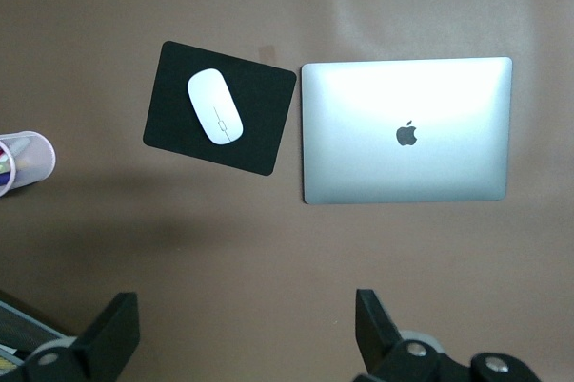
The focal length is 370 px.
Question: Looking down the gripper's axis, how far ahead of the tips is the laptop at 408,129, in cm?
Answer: 38.8 cm

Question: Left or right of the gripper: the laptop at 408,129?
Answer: Right

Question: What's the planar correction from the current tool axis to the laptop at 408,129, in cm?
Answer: 21.1 cm right and 7.3 cm up

